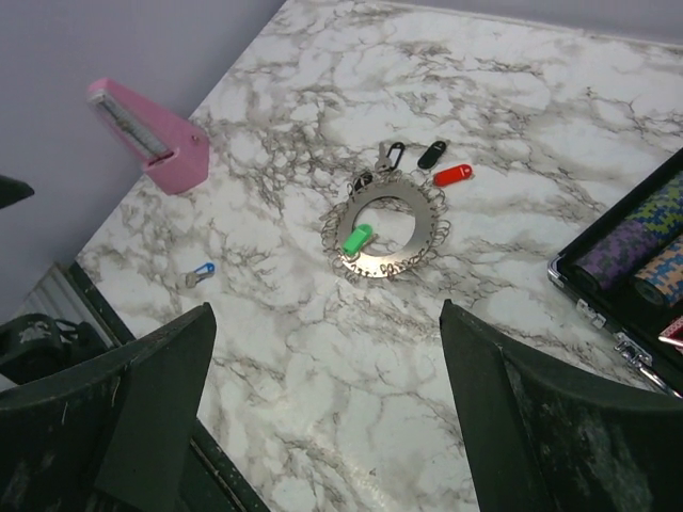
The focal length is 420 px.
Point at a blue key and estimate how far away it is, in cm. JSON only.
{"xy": [200, 275], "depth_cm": 64.4}
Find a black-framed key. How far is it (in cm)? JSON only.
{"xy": [394, 157], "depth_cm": 58.7}
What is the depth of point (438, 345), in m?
0.459
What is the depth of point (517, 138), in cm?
52.3
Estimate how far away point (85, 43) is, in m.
0.687
